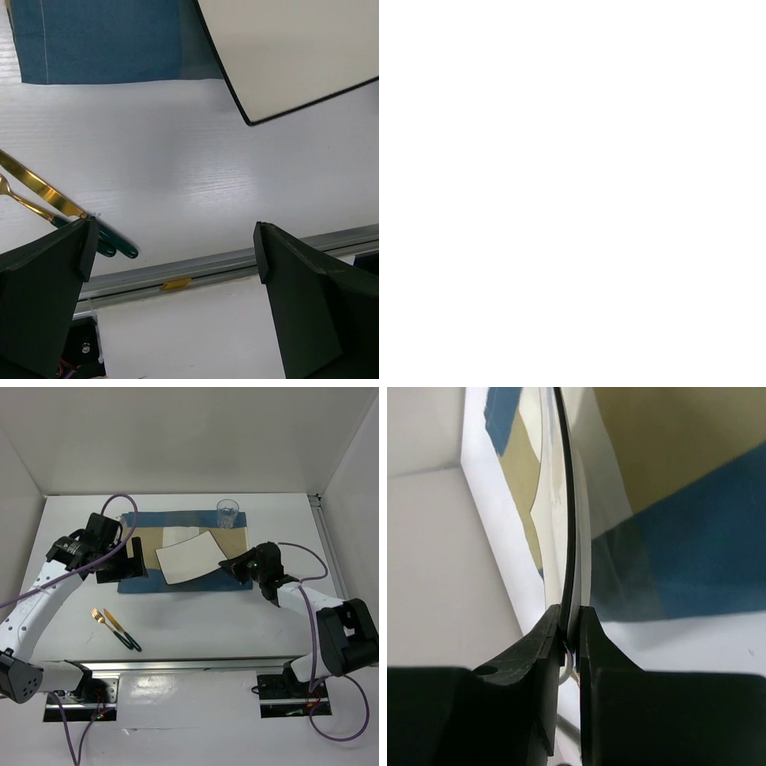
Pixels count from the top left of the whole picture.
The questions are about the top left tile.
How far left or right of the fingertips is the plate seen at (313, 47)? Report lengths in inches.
right 4.3
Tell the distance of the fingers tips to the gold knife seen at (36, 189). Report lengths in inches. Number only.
9.0
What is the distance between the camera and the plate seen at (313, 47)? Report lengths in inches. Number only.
10.0
